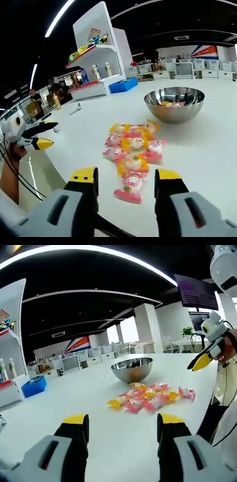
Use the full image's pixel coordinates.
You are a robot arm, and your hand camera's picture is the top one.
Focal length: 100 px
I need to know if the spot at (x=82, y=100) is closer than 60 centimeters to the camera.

no

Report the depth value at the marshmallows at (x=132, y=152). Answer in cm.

Maybe 24 centimeters.

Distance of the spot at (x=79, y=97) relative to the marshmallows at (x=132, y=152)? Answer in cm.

approx 127 centimeters

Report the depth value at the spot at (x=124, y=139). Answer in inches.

Depth: 11 inches.

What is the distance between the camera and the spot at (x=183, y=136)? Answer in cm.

Close to 24 centimeters.

